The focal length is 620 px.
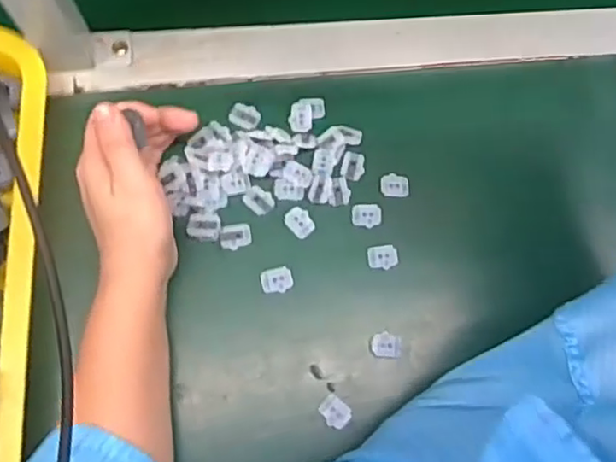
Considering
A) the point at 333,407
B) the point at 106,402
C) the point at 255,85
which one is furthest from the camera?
the point at 255,85

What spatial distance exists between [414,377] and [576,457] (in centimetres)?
25.0

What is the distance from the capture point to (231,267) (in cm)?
45.8

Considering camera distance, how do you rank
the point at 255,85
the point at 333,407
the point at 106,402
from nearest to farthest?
the point at 106,402, the point at 333,407, the point at 255,85

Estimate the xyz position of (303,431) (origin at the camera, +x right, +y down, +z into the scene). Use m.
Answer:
(-0.001, 0.133, 0.430)

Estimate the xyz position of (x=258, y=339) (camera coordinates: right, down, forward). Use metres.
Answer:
(-0.033, 0.074, 0.448)

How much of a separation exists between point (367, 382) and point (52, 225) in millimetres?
244

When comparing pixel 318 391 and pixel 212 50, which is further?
pixel 212 50

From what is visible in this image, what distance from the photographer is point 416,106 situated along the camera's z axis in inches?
19.67

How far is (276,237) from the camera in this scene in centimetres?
46.6

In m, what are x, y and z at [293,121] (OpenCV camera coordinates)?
(-0.011, -0.086, 0.488)

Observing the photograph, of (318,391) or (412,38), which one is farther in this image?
(412,38)

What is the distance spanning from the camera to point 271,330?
1.476 feet

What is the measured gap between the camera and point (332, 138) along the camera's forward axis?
47.9cm

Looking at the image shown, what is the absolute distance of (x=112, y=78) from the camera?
0.50 m

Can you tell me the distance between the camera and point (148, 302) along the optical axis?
1.340ft

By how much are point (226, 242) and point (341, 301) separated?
0.09 metres

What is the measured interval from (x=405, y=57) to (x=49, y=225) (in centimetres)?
31.1

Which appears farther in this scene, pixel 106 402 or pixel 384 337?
pixel 384 337

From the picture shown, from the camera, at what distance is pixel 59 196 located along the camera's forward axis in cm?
46.0

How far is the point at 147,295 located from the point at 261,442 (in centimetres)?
12.1

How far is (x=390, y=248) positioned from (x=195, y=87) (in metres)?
0.20

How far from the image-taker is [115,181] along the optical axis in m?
0.40
